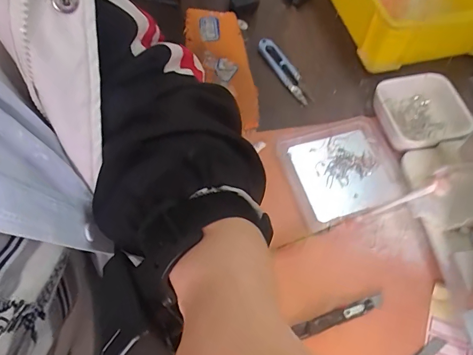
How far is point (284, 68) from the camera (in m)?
0.446
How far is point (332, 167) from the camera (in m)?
0.373
